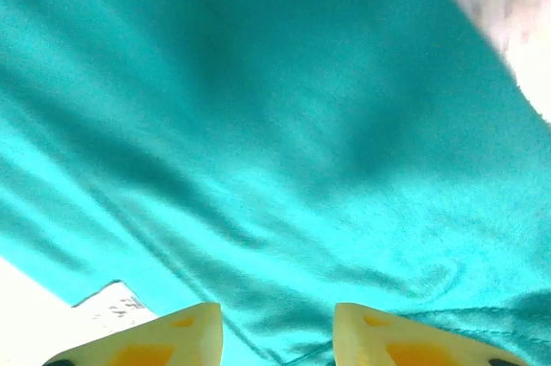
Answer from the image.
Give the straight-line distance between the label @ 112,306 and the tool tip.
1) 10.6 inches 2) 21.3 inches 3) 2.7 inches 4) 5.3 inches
4
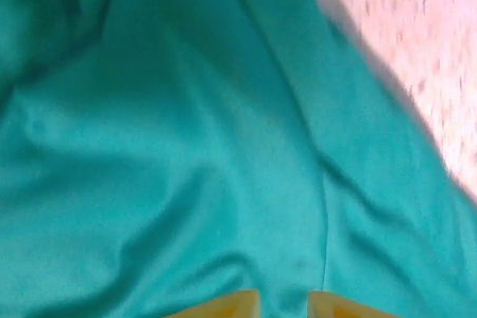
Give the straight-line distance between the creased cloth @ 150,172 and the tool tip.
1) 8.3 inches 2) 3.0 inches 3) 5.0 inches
2
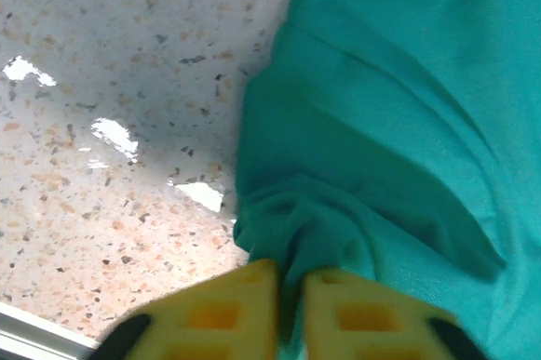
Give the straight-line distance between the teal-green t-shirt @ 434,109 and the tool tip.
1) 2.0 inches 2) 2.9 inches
2
